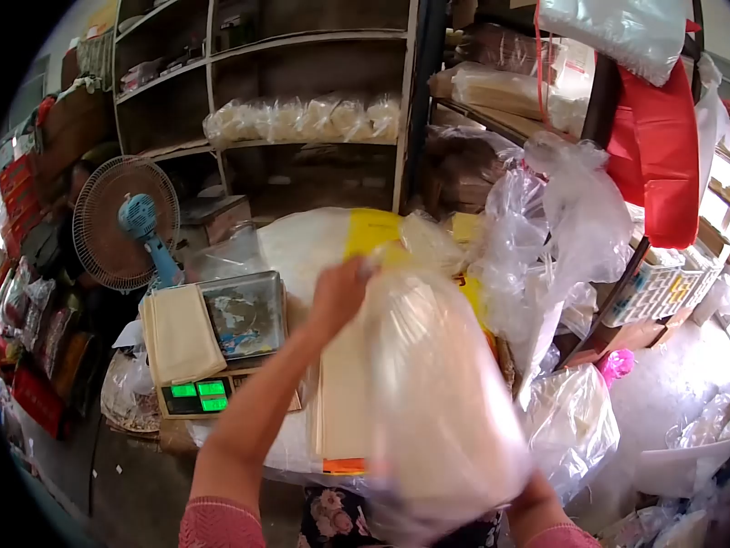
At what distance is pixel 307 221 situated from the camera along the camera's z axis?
97.3cm

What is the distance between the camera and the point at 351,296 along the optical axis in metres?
0.336

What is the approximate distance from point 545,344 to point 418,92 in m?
1.325

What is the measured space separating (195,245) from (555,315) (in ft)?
3.699

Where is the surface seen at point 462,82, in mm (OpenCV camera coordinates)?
(273, -583, 666)

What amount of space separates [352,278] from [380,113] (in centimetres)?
67.1

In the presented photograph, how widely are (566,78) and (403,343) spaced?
144.3cm

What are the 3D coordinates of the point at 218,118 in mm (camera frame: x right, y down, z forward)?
(-541, -547, 792)

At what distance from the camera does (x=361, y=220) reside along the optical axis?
986 millimetres

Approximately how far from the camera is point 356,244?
2.944ft

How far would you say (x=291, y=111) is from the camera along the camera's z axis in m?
0.786

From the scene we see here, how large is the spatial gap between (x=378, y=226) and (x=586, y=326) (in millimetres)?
763

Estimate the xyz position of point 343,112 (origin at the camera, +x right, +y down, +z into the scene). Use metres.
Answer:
(-0.082, -0.513, 0.792)

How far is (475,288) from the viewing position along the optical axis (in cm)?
69.1

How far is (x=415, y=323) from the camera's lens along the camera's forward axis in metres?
0.298

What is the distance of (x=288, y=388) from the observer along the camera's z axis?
0.294 m

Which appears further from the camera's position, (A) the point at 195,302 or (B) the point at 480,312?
(B) the point at 480,312

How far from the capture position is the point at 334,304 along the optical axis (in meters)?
0.322

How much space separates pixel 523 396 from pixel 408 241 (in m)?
0.585
